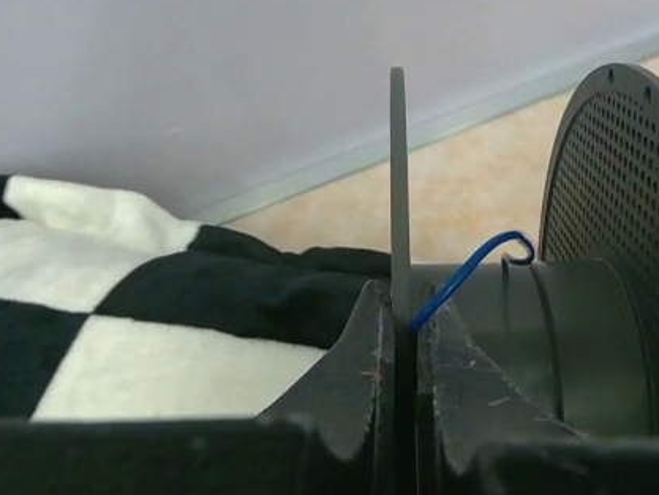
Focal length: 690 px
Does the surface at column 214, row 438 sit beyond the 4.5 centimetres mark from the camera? Nope
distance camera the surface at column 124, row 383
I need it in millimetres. That's 342 millimetres.
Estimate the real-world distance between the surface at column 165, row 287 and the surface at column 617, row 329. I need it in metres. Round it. It's about 0.27 metres.
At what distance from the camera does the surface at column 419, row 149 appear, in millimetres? The camera is 626 millimetres from the surface at column 419, row 149.
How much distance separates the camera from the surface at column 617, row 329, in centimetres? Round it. Maybe 16 centimetres.
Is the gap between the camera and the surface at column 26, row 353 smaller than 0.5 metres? Yep
